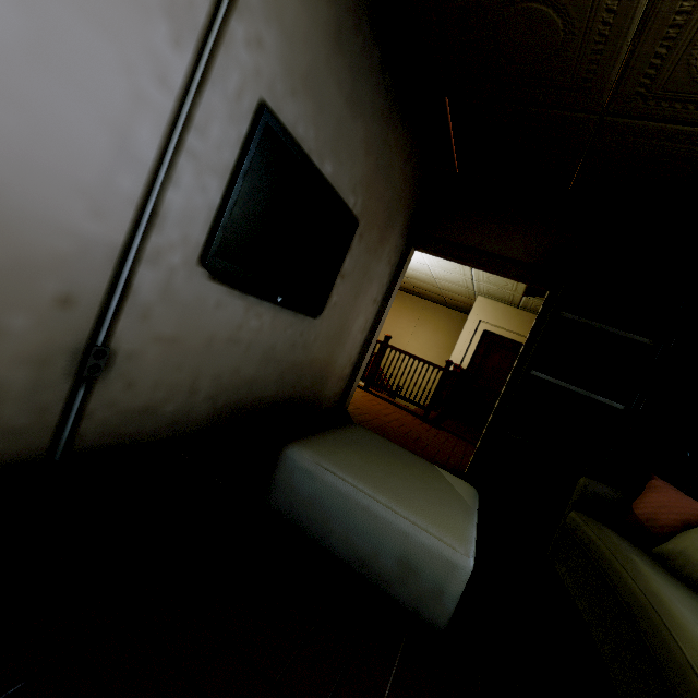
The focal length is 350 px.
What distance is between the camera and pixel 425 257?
23.0 feet

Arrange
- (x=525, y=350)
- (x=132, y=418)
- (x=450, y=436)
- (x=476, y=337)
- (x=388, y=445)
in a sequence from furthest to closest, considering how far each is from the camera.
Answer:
(x=476, y=337)
(x=450, y=436)
(x=525, y=350)
(x=388, y=445)
(x=132, y=418)

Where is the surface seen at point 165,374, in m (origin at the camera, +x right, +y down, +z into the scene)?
(-0.94, 0.13, 1.79)

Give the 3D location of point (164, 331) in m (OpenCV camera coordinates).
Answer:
(-0.89, -0.09, 1.68)

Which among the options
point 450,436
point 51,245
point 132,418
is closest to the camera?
point 51,245

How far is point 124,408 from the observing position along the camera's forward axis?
1665mm

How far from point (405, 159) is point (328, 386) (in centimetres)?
232

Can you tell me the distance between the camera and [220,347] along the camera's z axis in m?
2.07

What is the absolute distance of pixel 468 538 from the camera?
56.7 inches

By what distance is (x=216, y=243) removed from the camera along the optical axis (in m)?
1.73

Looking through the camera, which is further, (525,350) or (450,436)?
(450,436)

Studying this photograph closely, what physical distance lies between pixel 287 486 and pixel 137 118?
1.56m

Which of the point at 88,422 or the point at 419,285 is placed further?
the point at 419,285

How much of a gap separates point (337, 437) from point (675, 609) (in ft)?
5.05

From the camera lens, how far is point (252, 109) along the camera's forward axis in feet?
5.33

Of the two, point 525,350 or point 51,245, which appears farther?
point 525,350

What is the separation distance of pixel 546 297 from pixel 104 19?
370 centimetres

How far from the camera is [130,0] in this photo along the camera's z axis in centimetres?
110

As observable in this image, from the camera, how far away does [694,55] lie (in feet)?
5.42

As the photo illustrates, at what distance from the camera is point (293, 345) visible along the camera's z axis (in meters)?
2.78

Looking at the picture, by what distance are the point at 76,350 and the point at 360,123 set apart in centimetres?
218

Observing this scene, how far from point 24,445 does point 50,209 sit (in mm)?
896

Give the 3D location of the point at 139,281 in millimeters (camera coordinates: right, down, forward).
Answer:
(-891, -285, 1481)
